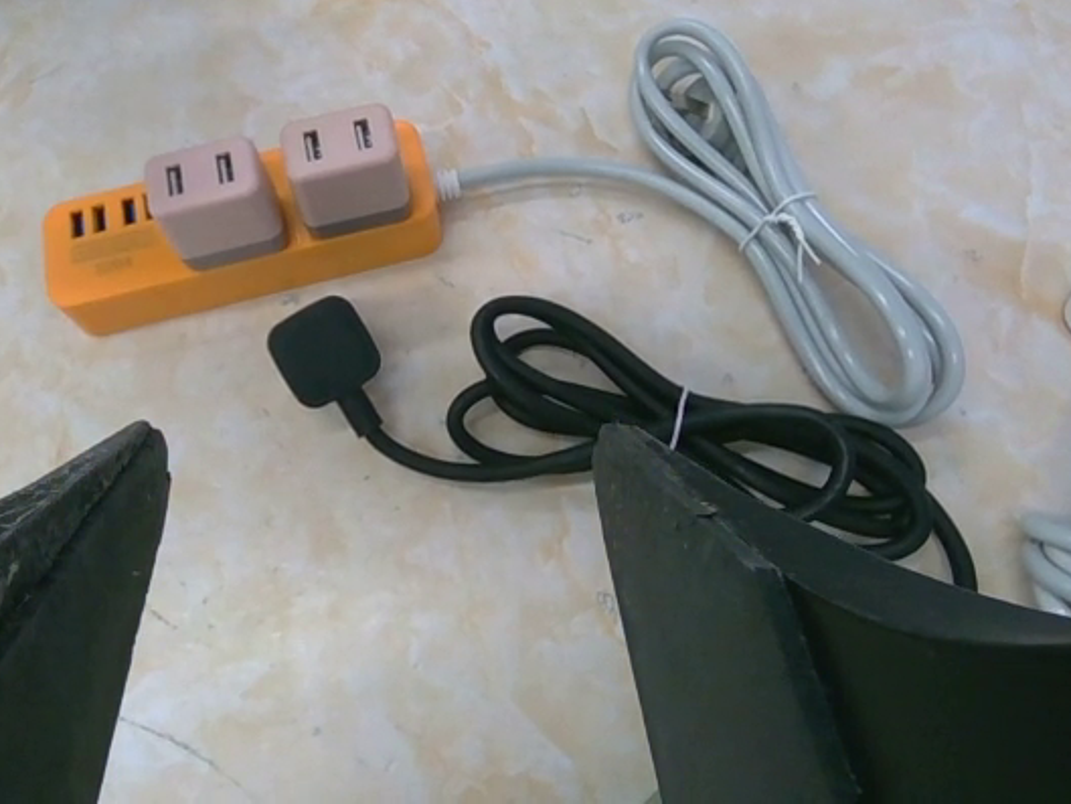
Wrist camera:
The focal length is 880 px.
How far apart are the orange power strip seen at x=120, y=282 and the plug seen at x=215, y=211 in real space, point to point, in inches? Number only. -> 2.6
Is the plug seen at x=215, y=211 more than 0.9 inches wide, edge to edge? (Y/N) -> Y.
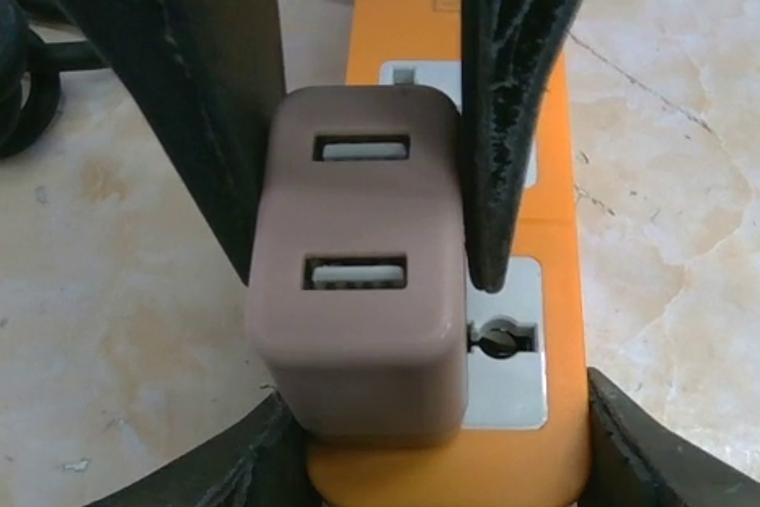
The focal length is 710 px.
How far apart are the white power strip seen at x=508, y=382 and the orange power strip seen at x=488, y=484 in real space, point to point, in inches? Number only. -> 0.7
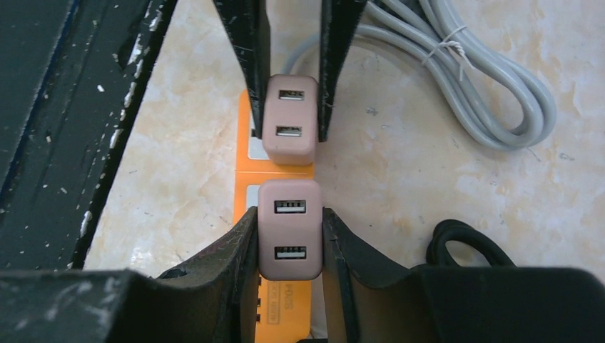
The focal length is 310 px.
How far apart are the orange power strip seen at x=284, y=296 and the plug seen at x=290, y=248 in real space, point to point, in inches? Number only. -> 3.0
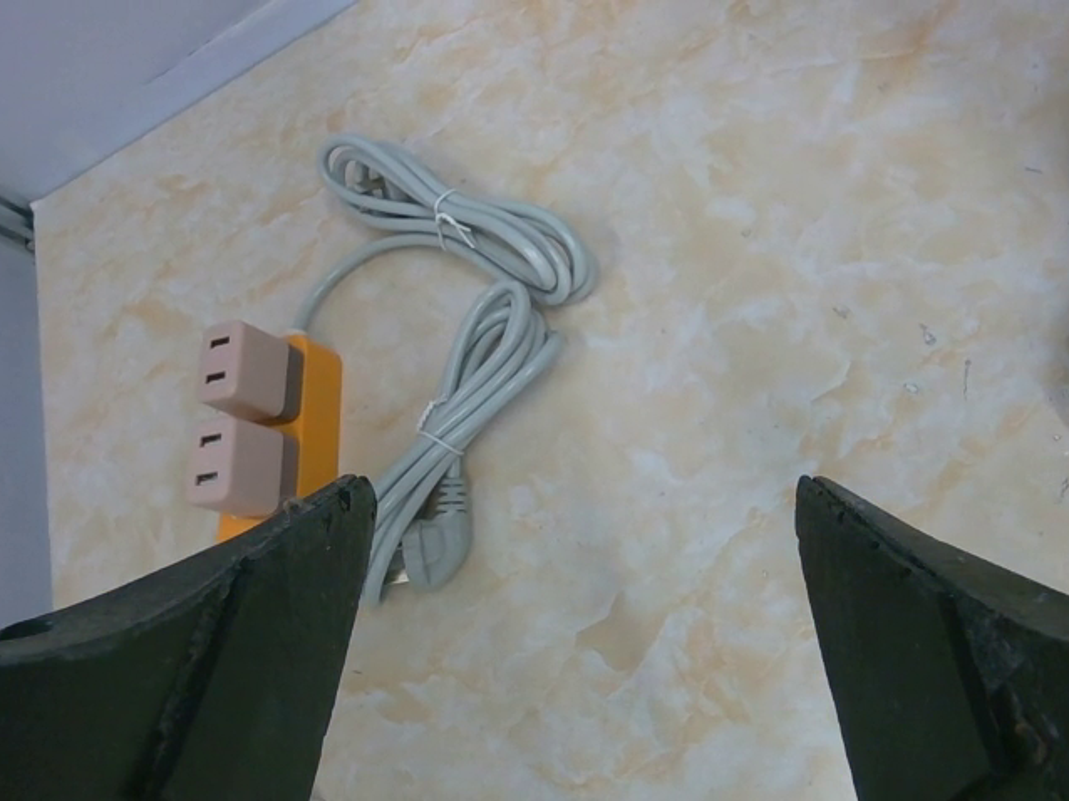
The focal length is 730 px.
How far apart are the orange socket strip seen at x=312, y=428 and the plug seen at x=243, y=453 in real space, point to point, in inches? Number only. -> 2.0
